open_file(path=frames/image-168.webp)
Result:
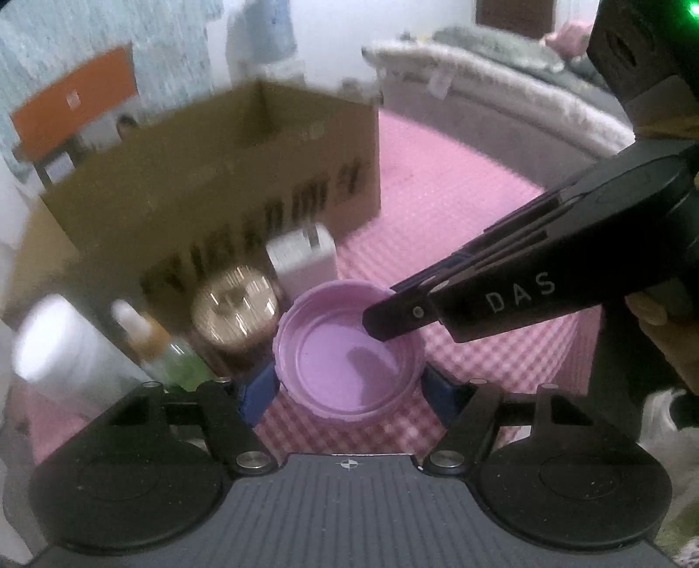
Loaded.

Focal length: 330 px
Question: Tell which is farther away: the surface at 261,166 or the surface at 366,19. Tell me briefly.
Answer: That's the surface at 366,19.

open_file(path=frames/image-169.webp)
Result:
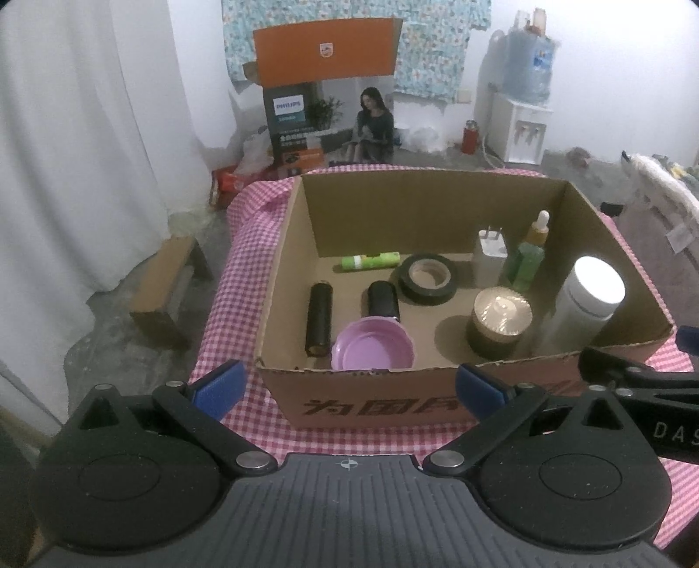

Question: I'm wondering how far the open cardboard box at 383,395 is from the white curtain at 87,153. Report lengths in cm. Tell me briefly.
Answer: They're about 113.9 cm apart.

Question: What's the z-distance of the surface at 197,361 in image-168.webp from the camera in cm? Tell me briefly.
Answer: Depth: 17.7 cm.

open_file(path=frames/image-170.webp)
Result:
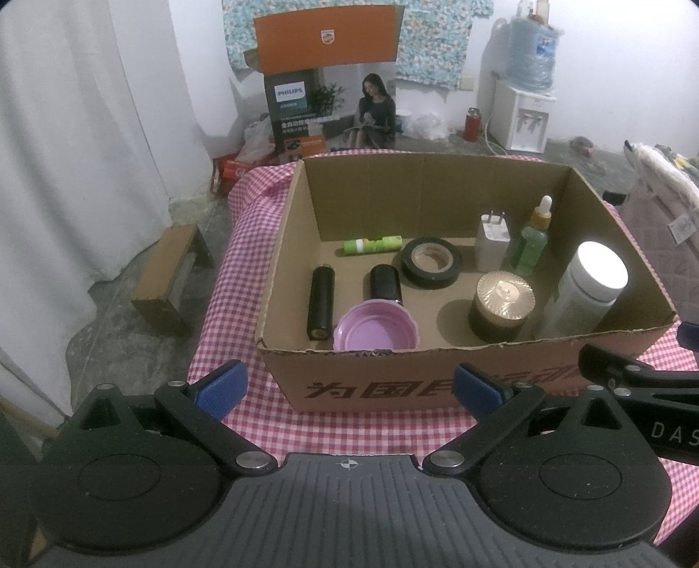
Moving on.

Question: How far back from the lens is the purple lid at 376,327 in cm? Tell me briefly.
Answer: Close to 26.5 cm.

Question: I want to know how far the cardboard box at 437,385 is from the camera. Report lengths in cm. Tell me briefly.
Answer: Depth: 19.1 cm.

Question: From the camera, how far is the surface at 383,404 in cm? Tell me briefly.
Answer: Somewhere near 21.8 cm.

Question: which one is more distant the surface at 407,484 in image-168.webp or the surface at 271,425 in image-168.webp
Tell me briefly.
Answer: The farther one is the surface at 271,425 in image-168.webp.

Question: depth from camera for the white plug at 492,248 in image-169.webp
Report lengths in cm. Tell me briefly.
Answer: 29.8 cm from the camera.

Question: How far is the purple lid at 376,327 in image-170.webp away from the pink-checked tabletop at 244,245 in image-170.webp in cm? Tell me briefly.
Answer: Looks like 18.8 cm.

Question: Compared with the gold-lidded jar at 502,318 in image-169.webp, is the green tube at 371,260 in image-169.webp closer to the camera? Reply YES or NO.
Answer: NO

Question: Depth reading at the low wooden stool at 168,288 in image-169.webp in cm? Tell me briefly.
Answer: I'd estimate 72.5 cm.

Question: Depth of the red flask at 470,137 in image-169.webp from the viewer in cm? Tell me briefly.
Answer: Estimated at 146.0 cm.

